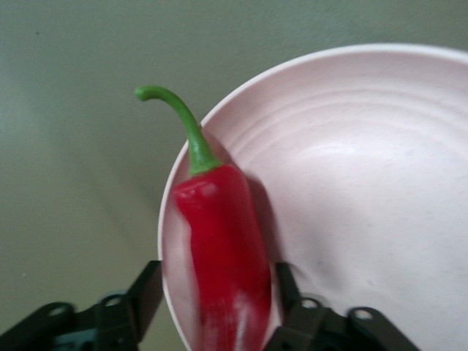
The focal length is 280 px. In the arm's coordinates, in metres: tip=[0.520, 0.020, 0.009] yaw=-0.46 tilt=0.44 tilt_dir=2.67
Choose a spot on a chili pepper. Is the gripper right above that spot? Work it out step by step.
Chili pepper: at (215, 201)
Going straight down, the gripper lands at: (218, 285)
Gap right in the image ~ 0.015 m
Gap up in the image ~ 0.055 m
Image right, in the arm's axes = (cos(yaw), sin(yaw)) = (cos(-0.46), sin(-0.46)) = (0.896, -0.444)
Image up, in the arm's axes = (-sin(yaw), cos(yaw)) = (0.444, 0.896)
Move = gap right * image right + gap up * image up = 0.015 * (0.896, -0.444) + 0.055 * (0.444, 0.896) = (0.038, 0.043) m
New position = tip + move = (0.520, 0.020) + (0.038, 0.043) = (0.558, 0.063) m
Length of the move = sqrt(0.038**2 + 0.043**2) = 0.057 m
Lined up (within 0.02 m)? 0.057 >= 0.02, so no
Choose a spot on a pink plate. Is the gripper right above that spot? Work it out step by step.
Pink plate: at (346, 137)
Going straight down, the gripper lands at: (218, 285)
Gap right in the image ~ 0.068 m
Gap up in the image ~ 0.083 m
Image right, in the arm's axes = (cos(yaw), sin(yaw)) = (cos(-0.46), sin(-0.46)) = (0.896, -0.444)
Image up, in the arm's axes = (-sin(yaw), cos(yaw)) = (0.444, 0.896)
Move = gap right * image right + gap up * image up = 0.068 * (0.896, -0.444) + 0.083 * (0.444, 0.896) = (0.098, 0.044) m
New position = tip + move = (0.520, 0.020) + (0.098, 0.044) = (0.618, 0.064) m
Length of the move = sqrt(0.098**2 + 0.044**2) = 0.107 m
Lined up (within 0.02 m)? 0.107 >= 0.02, so no
